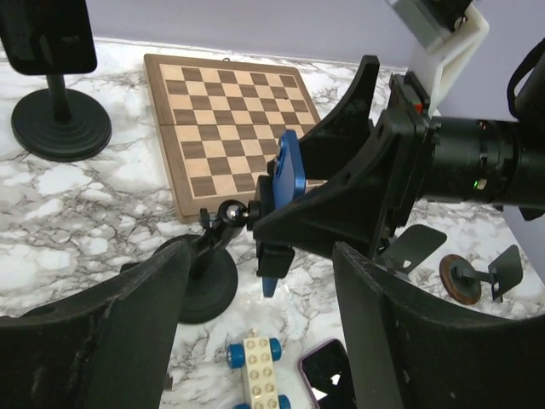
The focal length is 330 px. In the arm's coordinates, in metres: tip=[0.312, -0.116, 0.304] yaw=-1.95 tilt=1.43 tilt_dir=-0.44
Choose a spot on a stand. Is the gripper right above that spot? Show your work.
Stand: pixel (60, 123)
Spot straight below the gripper: (173, 346)
Offset right in the image ≈ -0.184 m
Offset up in the image ≈ 0.251 m
Image right, in the arm's axes = (cos(yaw), sin(yaw)) = (cos(-1.95), sin(-1.95)) = (-0.370, -0.929)
Image up, in the arm's axes = (-sin(yaw), cos(yaw)) = (0.929, -0.370)
Move = offset right · image right + offset up · image up = -0.184 · (-0.370, -0.929) + 0.251 · (0.929, -0.370) = (0.301, 0.078) m
Target = tip + move = (0.312, -0.116) + (0.301, 0.078) = (0.613, -0.038) m
Distance to move = √(0.301² + 0.078²) = 0.311 m
Lined up (within 0.02 m)? 0.311 ≥ 0.02, so no
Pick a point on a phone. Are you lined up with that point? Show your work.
Phone: pixel (324, 366)
Spot straight below the gripper: (173, 346)
Offset right in the image ≈ 0.191 m
Offset up in the image ≈ -0.014 m
Image right, in the arm's axes = (cos(yaw), sin(yaw)) = (cos(-1.95), sin(-1.95)) = (-0.370, -0.929)
Image up, in the arm's axes = (-sin(yaw), cos(yaw)) = (0.929, -0.370)
Move = offset right · image right + offset up · image up = 0.191 · (-0.370, -0.929) + (-0.014) · (0.929, -0.370) = (-0.084, -0.172) m
Target = tip + move = (0.312, -0.116) + (-0.084, -0.172) = (0.228, -0.288) m
Distance to move = √((-0.084)² + (-0.172)²) = 0.191 m
Lined up (within 0.02 m)? 0.191 ≥ 0.02, so no
